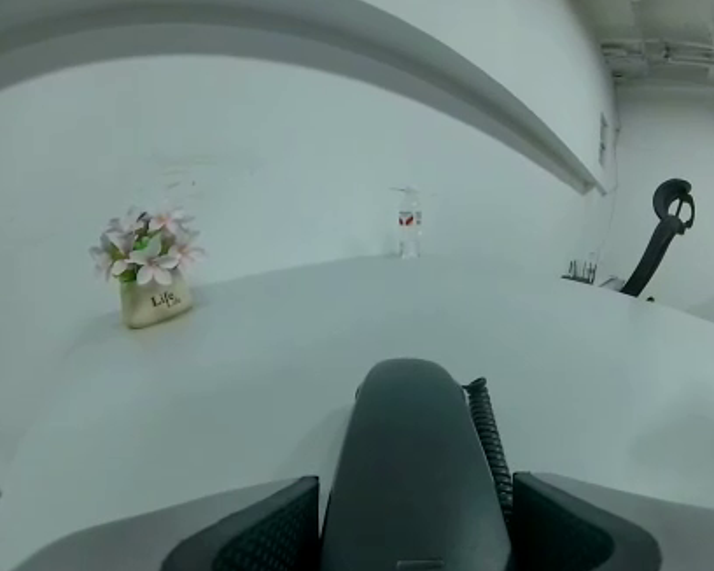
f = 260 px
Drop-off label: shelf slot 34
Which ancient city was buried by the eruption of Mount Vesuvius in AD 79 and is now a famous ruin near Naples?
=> The city was Pompeii.
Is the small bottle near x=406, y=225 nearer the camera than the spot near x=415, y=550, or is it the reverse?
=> The spot near x=415, y=550
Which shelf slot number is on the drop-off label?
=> Slot 34
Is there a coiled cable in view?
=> Yes, there is.
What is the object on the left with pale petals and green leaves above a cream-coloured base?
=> It is a pot of flowers.
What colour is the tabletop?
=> White
